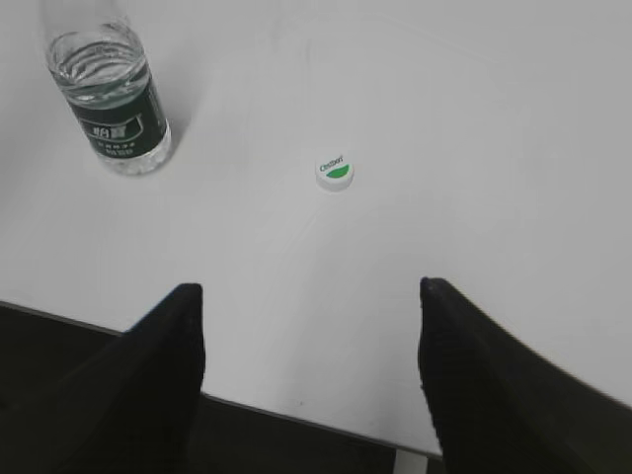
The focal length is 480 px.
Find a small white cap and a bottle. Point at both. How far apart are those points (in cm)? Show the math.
Small white cap: at (334, 170), depth ≈ 38.1 cm
Bottle: at (95, 54), depth ≈ 29.0 cm
Gap across the image ≈ 15.6 cm
Depth gap = 38.1 − 29.0 = 9.1 cm
Total distance = √(gap across the image² + depth gap²) = √(15.6² + 9.1²) = 18.1 cm
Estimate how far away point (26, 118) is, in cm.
40.0
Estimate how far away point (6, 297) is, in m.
0.326
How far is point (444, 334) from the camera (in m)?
0.100
